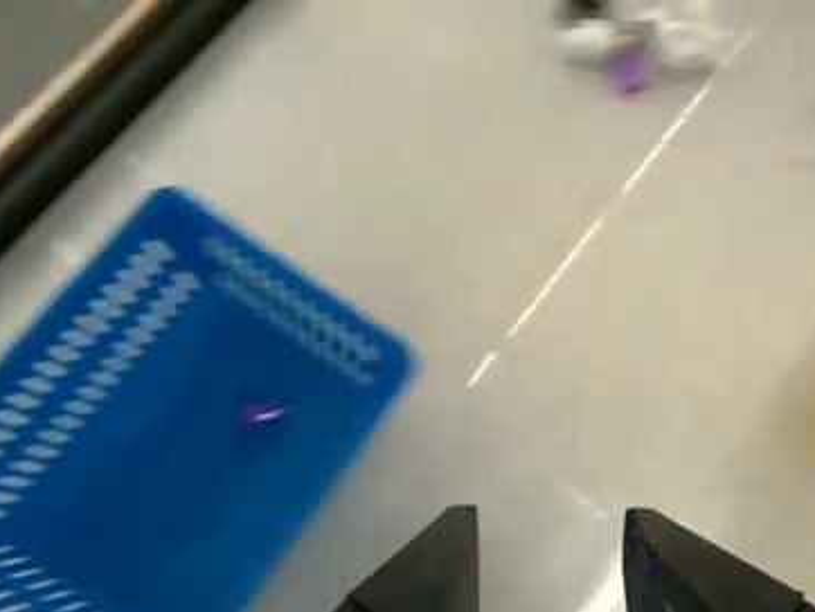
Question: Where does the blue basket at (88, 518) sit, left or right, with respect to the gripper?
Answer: left

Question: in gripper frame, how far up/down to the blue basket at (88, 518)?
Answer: 7.9 cm down

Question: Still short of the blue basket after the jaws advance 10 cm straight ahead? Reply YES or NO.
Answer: YES

